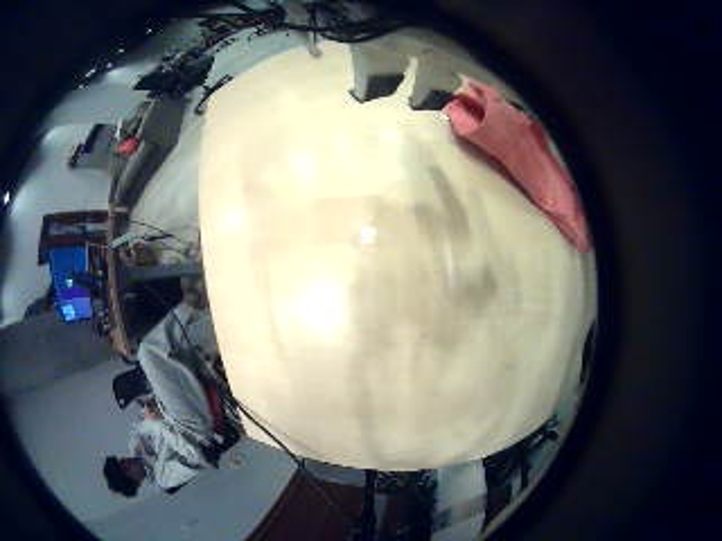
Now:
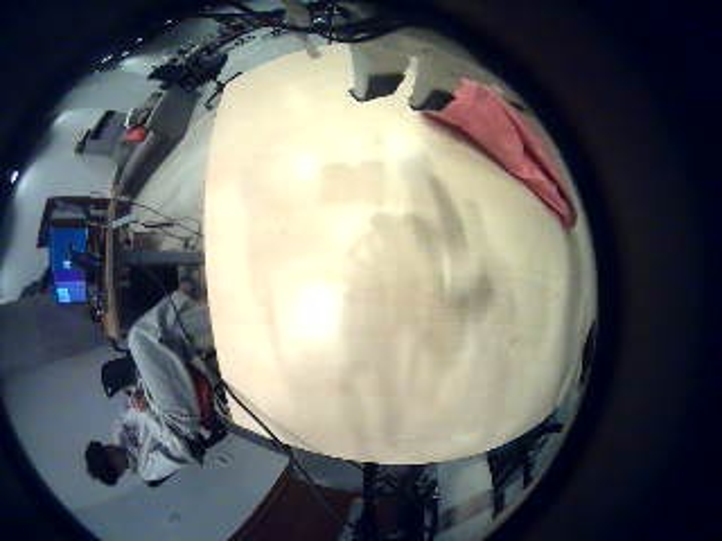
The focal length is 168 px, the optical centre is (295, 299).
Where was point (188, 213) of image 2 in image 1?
[187, 221]
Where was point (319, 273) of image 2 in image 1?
[312, 309]
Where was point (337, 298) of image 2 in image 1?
[330, 332]
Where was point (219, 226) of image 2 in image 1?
[216, 258]
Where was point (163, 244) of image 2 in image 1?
[164, 256]
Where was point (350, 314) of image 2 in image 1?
[343, 346]
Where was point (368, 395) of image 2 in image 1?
[363, 413]
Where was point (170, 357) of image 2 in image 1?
[180, 370]
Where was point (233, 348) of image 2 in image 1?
[240, 370]
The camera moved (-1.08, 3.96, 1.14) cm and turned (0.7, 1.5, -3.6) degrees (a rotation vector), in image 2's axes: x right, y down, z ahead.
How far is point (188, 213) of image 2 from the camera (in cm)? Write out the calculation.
In image 1: (187, 221)
Lens distortion: too large to triangulate
Estimated depth ≈ 137.4 cm
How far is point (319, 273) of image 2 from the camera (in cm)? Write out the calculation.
In image 1: (312, 309)
Lens distortion: small
Corrected for the turn = (312, 309) rotated by (-0.7, -1.5, 3.6) degrees = (307, 312)
Disparity in y = 312 - 273 = 39 px
Pixels from centre = 312 - 299 = 13 px
Depth = (focal length × move down - pixels from centre × move ahead) / disparity = (168 × 3.96 - 13 × 1.14) / 39 = (665.28 - 14.82) / 39 = 650.46 / 39 = 16.7 cm
